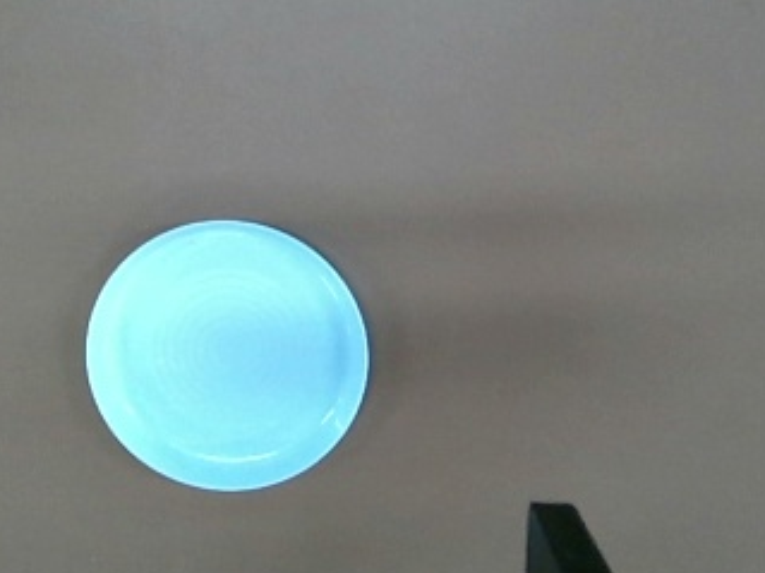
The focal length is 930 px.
The width across the pale blue plate works out to 0.188 meters.
The camera's distance to the pale blue plate comes out to 0.627 meters.
